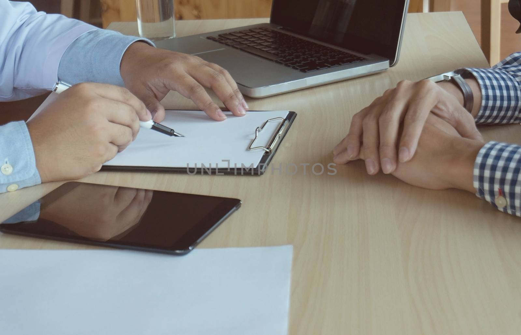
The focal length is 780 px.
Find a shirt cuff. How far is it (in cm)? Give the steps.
Pixel: (95, 57)
Edge pixels: (58, 74), (145, 38)
Size in the image = √((145 − 58)² + (74 − 38)²) = 94 px
Real size ≈ 12.7 cm
Distance from the camera = focal length × real size ÷ size in the image = 780 × 12.7 ÷ 94 = 105.4 cm
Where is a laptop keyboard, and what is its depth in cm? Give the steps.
Pixel: (286, 49)
Edge pixels: (208, 37), (364, 59)
Size in the image = √((364 − 208)² + (59 − 37)²) = 158 px
Real size ≈ 23.4 cm
Distance from the camera = focal length × real size ÷ size in the image = 780 × 23.4 ÷ 158 = 115.5 cm
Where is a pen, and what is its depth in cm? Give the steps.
Pixel: (142, 124)
Edge pixels: (54, 84), (184, 136)
Size in the image = √((184 − 54)² + (136 − 84)²) = 140 px
Real size ≈ 15.6 cm
Distance from the camera = focal length × real size ÷ size in the image = 780 × 15.6 ÷ 140 = 86.9 cm
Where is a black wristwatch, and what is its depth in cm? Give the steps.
Pixel: (459, 83)
Edge pixels: (444, 73), (473, 99)
Size in the image = √((473 − 444)² + (99 − 73)²) = 39 px
Real size ≈ 4.8 cm
Distance from the camera = focal length × real size ÷ size in the image = 780 × 4.8 ÷ 39 = 96.0 cm
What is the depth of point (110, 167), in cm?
83.7
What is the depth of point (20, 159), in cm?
80.6
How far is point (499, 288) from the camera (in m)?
0.651
